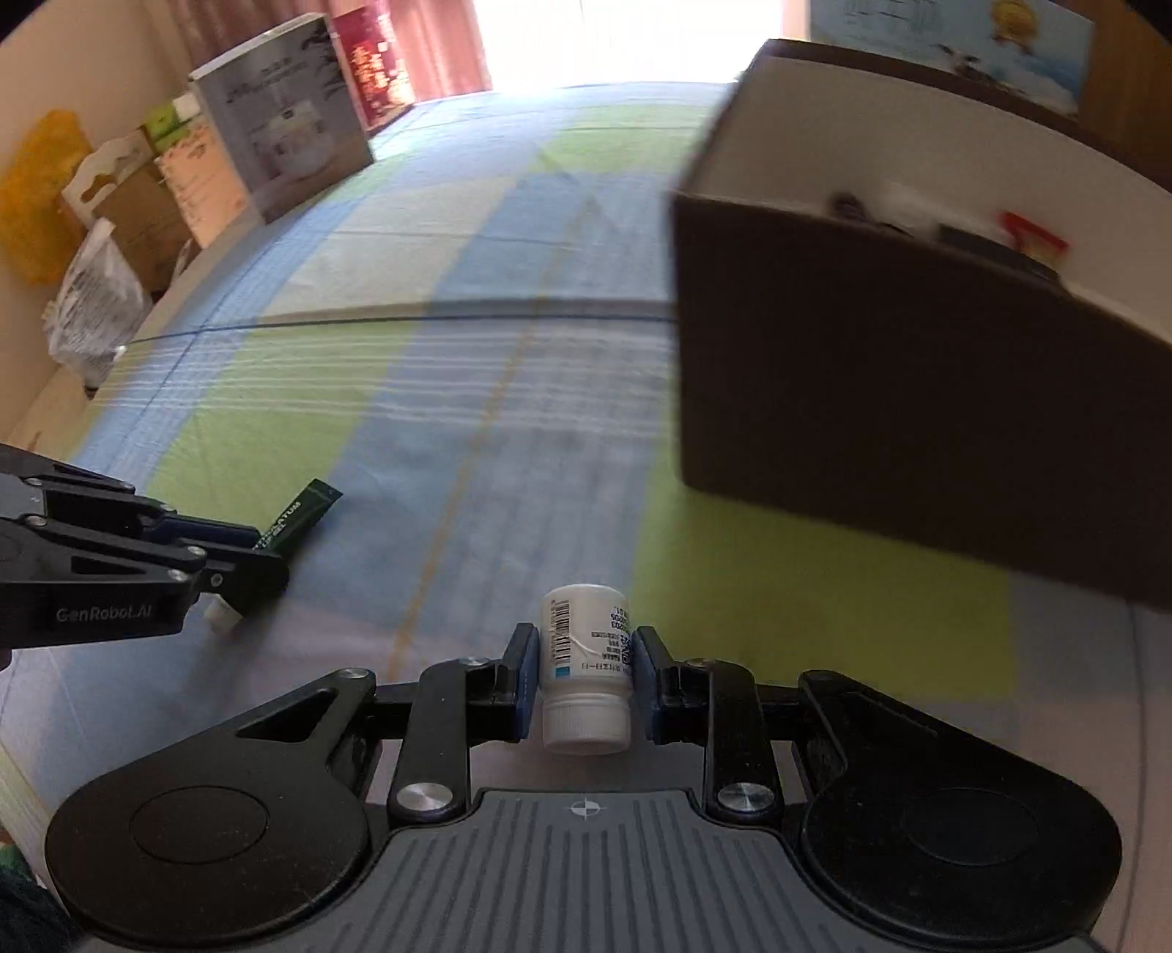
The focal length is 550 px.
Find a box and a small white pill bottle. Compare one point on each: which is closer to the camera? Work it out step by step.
Box: at (278, 104), depth ≈ 33.4 cm
Small white pill bottle: at (584, 620), depth ≈ 12.7 cm
Compare the depths: 12.7 < 33.4
Closer to the camera: small white pill bottle
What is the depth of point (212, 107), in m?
0.293
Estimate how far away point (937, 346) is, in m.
0.105
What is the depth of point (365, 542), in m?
0.210
